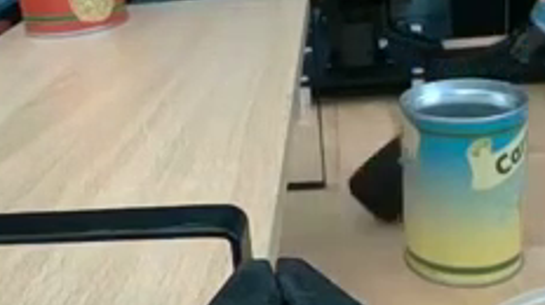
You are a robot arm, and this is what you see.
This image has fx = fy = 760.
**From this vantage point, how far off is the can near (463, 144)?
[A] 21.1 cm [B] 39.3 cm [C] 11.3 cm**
[B] 39.3 cm

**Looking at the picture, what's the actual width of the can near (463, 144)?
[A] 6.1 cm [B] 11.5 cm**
[A] 6.1 cm

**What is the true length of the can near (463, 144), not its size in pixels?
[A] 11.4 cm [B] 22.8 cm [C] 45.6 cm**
[A] 11.4 cm

